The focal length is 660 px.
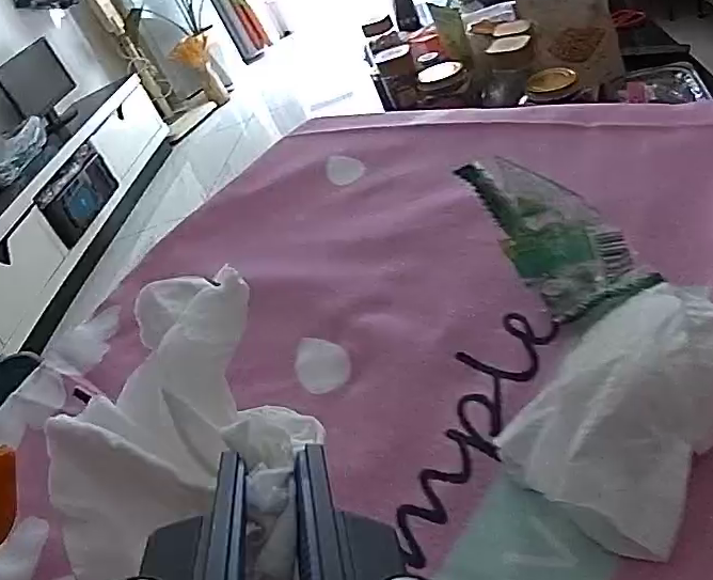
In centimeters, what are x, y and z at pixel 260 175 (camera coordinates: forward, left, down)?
(42.9, 6.3, -7.6)

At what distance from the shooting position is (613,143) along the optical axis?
0.311 meters

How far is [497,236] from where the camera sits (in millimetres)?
289

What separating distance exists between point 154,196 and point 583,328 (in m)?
2.577

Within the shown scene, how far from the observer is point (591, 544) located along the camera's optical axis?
0.165 meters

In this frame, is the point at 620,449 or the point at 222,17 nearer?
the point at 620,449

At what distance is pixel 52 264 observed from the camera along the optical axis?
6.654ft

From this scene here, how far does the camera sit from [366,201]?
1.164 ft

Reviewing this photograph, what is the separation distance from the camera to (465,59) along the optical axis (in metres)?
1.065

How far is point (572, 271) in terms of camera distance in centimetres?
23.3

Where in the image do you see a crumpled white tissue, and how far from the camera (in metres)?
(175,417), 0.138 metres

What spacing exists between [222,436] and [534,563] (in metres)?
0.098

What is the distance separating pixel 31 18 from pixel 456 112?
2.978 metres

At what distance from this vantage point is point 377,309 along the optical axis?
0.916 ft

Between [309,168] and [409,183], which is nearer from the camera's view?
[409,183]

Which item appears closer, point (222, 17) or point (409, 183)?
point (409, 183)

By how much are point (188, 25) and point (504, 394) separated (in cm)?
340.1

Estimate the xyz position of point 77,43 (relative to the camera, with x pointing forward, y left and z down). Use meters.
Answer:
(2.902, 1.359, -1.254)
